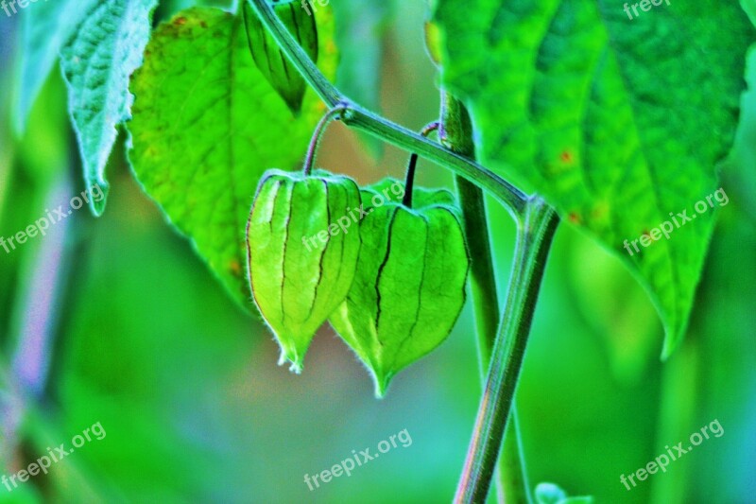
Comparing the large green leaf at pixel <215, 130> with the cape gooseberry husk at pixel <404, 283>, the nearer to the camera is the cape gooseberry husk.
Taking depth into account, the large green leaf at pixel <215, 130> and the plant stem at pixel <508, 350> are 0.091 m apart.
